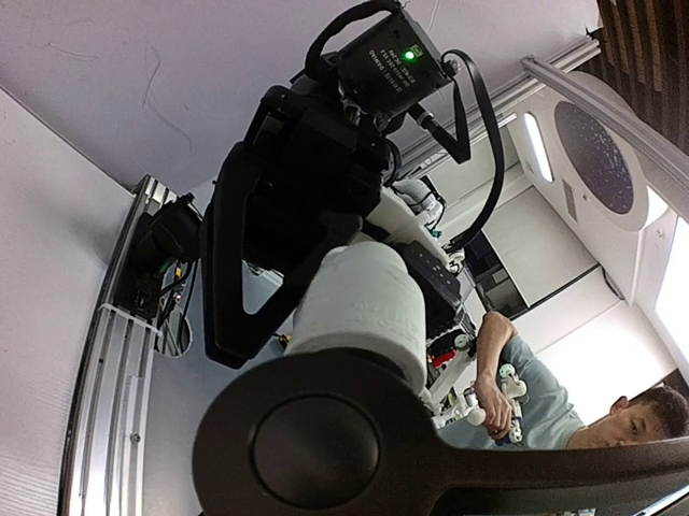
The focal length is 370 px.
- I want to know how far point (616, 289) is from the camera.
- 373.0cm
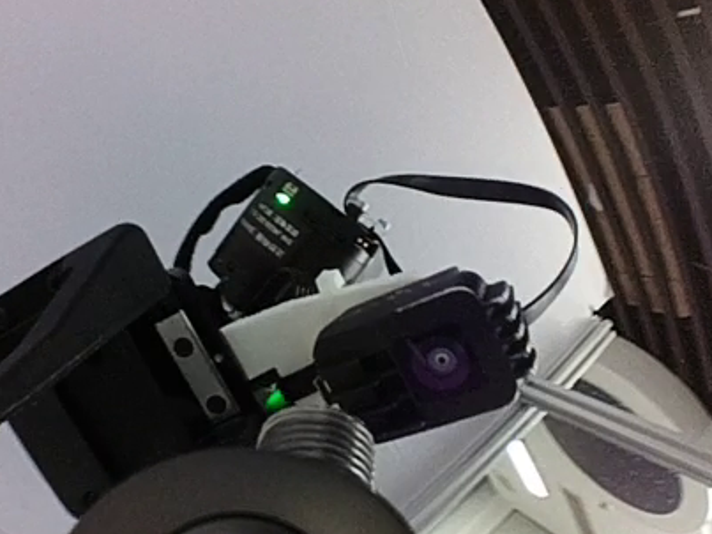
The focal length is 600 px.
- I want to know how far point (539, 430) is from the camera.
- 385.6cm
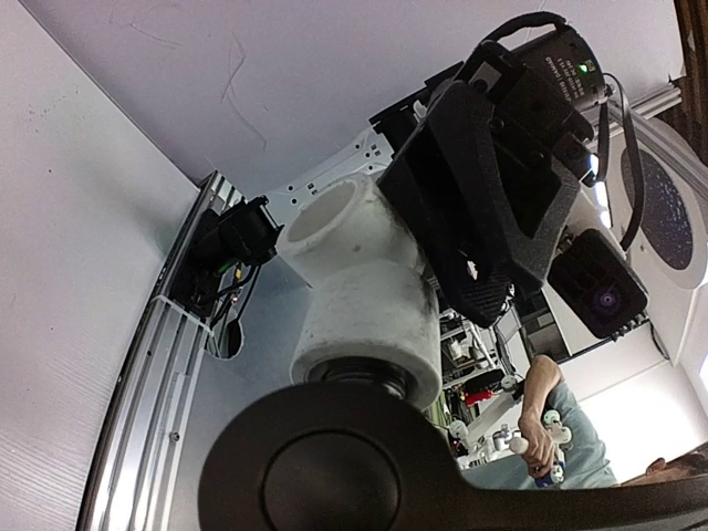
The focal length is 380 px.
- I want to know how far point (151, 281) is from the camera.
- 46.7cm
